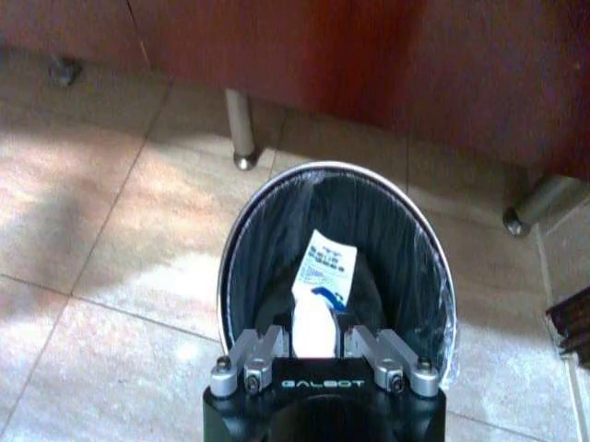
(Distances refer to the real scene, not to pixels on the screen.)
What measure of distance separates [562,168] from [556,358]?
0.265m

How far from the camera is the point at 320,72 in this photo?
1.446ft

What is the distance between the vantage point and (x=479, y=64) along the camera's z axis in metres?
0.384

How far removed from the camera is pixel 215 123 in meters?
0.726

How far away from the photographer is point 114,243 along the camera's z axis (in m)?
0.601

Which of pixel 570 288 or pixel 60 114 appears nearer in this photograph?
pixel 570 288

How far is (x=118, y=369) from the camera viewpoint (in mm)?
512

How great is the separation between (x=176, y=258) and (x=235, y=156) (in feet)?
0.693

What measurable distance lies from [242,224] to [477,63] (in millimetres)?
336

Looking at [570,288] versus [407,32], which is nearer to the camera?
[407,32]

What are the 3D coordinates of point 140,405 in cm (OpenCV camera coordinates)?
(-25.9, 21.9, 49.1)

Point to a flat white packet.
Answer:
(320, 288)

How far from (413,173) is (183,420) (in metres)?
0.597

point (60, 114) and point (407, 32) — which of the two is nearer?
point (407, 32)

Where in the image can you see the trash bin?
(415, 249)

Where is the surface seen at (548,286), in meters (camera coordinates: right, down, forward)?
(0.496, 0.086, 0.588)

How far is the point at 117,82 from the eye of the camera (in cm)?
76.5

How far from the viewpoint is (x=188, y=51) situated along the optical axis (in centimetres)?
46.7

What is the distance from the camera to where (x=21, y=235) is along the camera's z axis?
0.601 meters
